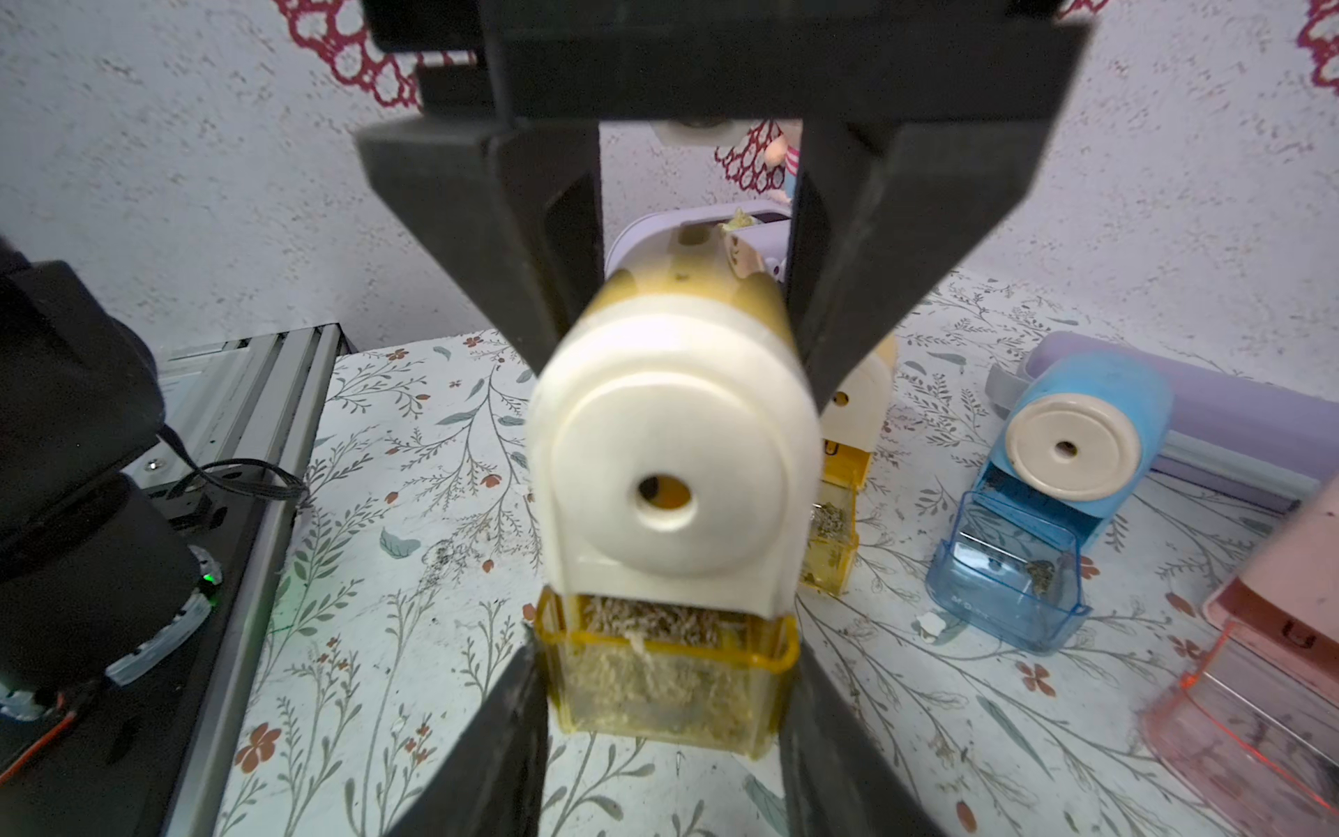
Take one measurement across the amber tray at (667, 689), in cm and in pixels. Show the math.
Real span ~ 4.7 cm
Edge pixels: (544, 661), (790, 689)
Apparent span = sqrt((790 - 544)**2 + (689 - 661)**2) = 248 px
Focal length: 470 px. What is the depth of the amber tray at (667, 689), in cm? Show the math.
Distance = focal length * real span / apparent span = 470 * 4.7 / 248 = 8.9 cm
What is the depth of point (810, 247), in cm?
10.4
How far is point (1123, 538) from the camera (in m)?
0.258
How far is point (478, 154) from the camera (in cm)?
6.2
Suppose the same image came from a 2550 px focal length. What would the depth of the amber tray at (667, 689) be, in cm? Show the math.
Distance = focal length * real span / apparent span = 2550 * 4.7 / 248 = 48.3 cm
